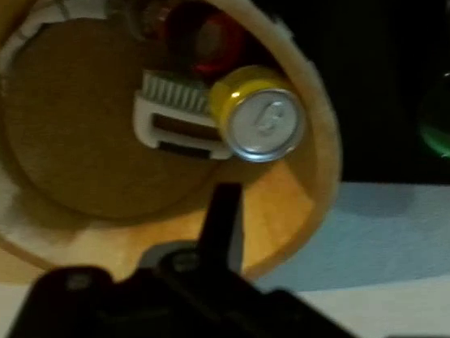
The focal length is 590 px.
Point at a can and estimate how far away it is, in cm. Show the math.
Location: (254, 99)
Opposite edges: (236, 69), (280, 157)
Size in the image = √((280 − 236)² + (157 − 69)²) = 98 px
Physical size ≈ 6.4 cm
Depth = focal length × physical size / size in the image = 590 × 6.4 / 98 = 38.5 cm
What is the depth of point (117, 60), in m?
0.474
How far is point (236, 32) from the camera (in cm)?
38.6
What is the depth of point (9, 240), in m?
0.471
